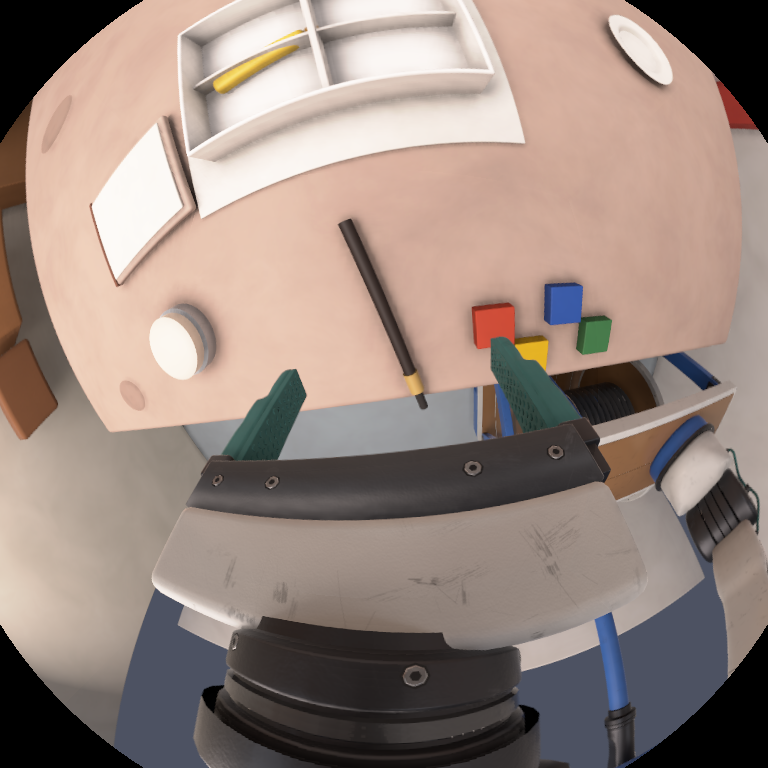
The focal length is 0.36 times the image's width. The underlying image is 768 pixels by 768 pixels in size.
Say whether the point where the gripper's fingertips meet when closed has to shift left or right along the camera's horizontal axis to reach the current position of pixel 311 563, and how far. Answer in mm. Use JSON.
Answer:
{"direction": "left", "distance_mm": 19}

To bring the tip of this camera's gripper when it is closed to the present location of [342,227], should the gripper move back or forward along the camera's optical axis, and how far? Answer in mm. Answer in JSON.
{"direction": "forward", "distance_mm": 100}

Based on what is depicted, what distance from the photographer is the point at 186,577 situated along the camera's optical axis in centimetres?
4.0

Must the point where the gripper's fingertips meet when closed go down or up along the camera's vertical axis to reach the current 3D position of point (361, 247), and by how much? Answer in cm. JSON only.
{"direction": "up", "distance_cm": 13.7}

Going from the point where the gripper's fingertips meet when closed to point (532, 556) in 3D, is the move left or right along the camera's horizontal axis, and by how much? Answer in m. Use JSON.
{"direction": "right", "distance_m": 0.021}

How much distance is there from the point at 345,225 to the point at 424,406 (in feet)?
0.819

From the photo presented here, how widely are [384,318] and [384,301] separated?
0.065ft

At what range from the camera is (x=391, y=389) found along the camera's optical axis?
14.85 inches

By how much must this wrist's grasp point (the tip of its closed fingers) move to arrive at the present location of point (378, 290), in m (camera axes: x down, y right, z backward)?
(-0.094, -0.011, -0.137)

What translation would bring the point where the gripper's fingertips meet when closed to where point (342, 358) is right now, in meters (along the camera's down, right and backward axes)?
(-0.024, -0.059, -0.202)

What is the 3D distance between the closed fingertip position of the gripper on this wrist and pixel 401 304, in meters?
0.182

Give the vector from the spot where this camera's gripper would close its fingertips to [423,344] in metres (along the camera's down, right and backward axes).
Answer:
(-0.041, 0.045, -0.186)

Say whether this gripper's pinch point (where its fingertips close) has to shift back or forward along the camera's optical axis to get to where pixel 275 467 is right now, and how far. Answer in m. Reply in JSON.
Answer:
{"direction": "back", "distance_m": 0.083}

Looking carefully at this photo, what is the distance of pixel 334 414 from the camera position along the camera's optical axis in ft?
4.469

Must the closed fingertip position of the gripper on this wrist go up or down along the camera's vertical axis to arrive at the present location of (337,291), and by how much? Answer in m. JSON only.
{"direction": "up", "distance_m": 0.100}

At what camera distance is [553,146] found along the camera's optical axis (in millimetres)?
187

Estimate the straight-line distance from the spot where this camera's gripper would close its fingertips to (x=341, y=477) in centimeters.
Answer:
9.6

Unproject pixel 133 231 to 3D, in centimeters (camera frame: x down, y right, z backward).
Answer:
(-22.0, -36.1, -22.9)

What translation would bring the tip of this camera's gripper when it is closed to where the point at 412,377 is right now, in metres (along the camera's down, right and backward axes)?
(0.001, 0.031, -0.191)
